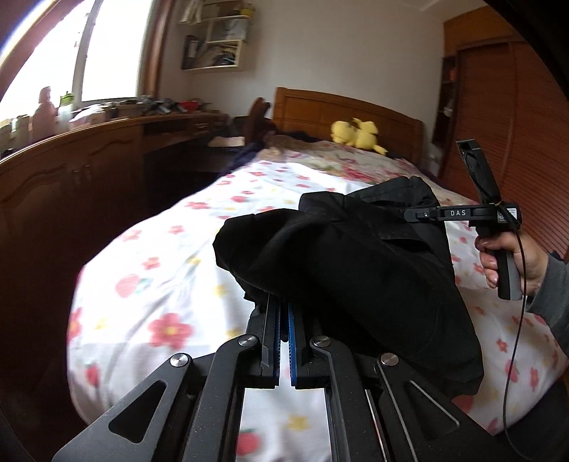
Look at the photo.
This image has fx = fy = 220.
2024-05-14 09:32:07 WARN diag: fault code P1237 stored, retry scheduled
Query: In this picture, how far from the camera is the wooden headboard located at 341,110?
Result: 5.4 feet
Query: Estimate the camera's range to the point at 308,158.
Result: 4.1 feet
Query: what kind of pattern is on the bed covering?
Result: red, pink and yellow flowers on white
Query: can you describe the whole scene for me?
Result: it's a bedroom with a large bed, a wooden headboard and a yellow plush-looking thing near the far end. a hand on the right holds a black device with a cable, and dark fabric is bunched up in front of the camera. a dark wooden cabinet with clutter on top runs along the left by a bright window.
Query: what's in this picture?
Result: a bedroom where a black gripper is holding up a piece of dark cloth over a bed, with someone's hand on the device at the right.
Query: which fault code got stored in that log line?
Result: the stored fault code is P1237.
